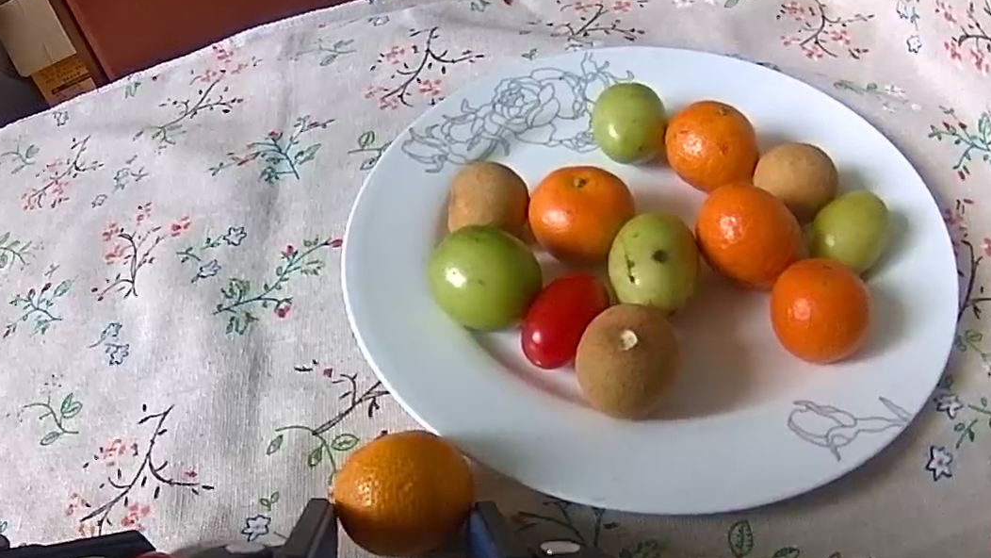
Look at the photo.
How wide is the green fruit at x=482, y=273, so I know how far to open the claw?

3 cm

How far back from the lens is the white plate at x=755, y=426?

16 cm

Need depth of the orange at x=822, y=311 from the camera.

16 cm

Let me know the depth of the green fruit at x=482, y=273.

19 cm

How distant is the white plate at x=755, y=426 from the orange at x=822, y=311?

4 cm

